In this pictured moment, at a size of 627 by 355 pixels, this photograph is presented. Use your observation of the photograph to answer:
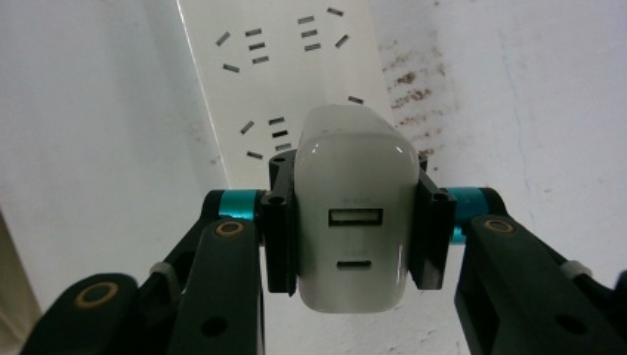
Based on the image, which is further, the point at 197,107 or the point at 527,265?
the point at 197,107

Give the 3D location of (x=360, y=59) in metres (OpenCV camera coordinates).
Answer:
(0.022, -0.056, 0.153)

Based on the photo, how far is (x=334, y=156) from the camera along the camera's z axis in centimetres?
8.2

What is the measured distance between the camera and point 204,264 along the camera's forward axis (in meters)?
0.06

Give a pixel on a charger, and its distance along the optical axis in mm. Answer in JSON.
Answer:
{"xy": [355, 215], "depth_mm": 87}

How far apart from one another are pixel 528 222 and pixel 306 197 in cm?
17.9

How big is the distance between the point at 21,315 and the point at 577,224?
1.123 ft

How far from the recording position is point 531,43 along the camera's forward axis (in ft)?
0.61

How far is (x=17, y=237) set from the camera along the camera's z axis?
0.596 feet

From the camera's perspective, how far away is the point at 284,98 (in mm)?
153

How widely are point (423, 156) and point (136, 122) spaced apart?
6.49 inches

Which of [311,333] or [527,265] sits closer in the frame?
[527,265]

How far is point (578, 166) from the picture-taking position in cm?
19.7

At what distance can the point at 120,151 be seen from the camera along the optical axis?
0.18m

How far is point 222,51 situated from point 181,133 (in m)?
0.06

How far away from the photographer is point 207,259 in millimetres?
65

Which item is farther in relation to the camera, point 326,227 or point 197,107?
point 197,107

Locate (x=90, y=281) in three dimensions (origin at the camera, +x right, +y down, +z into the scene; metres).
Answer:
(-0.041, 0.019, 0.059)
